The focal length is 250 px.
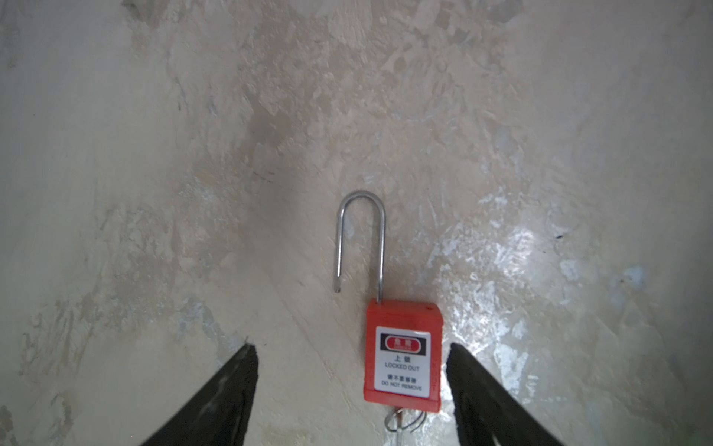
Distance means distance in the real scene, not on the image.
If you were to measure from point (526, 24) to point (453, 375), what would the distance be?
169mm

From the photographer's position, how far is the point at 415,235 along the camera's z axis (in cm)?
14.6

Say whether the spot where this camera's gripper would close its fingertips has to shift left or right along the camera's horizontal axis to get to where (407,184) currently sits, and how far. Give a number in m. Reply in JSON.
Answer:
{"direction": "right", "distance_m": 0.033}

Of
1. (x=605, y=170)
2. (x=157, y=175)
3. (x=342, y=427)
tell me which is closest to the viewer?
(x=605, y=170)

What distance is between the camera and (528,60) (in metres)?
0.136

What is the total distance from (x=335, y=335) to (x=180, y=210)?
0.440ft

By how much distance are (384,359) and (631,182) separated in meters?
0.151

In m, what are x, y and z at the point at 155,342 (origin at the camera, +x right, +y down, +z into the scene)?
(-0.142, 0.082, 0.180)

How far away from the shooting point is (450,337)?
142 millimetres

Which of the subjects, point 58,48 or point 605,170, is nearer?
point 605,170

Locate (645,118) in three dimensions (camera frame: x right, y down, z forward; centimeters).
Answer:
(14.7, -4.8, 12.6)

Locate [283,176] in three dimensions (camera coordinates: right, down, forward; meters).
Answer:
(-0.045, -0.026, 0.162)

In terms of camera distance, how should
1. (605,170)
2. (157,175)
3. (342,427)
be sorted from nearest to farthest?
(605,170)
(342,427)
(157,175)

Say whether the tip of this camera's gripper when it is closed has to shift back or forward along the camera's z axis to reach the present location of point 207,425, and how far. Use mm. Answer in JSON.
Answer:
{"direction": "back", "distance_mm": 31}

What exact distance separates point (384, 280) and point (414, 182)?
5.7 centimetres

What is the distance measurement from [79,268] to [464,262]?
0.910 feet

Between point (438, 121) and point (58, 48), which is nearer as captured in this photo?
point (438, 121)

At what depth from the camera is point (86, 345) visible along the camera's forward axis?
19.1 centimetres

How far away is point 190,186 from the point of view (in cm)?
17.5

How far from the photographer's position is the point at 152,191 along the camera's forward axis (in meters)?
0.181

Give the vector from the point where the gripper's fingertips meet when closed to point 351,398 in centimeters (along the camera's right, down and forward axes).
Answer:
(0.0, 5.2, 5.9)

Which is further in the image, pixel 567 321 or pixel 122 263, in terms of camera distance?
pixel 122 263

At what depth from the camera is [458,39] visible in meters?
0.143

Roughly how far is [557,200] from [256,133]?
18.0 cm

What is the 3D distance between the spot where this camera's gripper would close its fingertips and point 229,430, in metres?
0.042

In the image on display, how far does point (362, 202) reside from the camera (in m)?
0.152

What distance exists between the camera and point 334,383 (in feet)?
0.509
